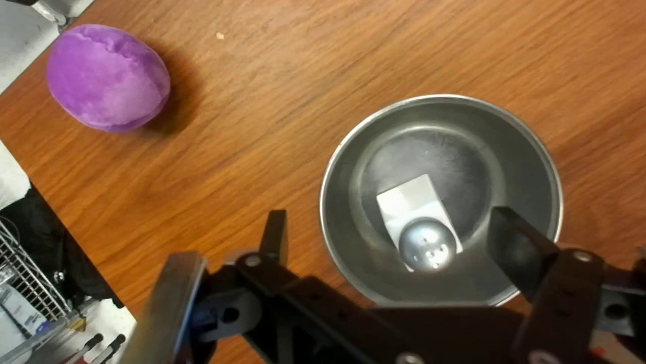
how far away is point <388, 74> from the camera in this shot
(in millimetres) 226 millimetres.
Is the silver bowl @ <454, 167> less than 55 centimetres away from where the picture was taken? yep
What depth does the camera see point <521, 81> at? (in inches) It's roughly 8.5 inches from the lens.
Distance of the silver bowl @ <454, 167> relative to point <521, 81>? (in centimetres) approx 6.2 centimetres
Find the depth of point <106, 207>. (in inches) The depth is 10.8 inches.
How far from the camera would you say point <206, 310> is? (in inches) Approximately 4.3 inches.
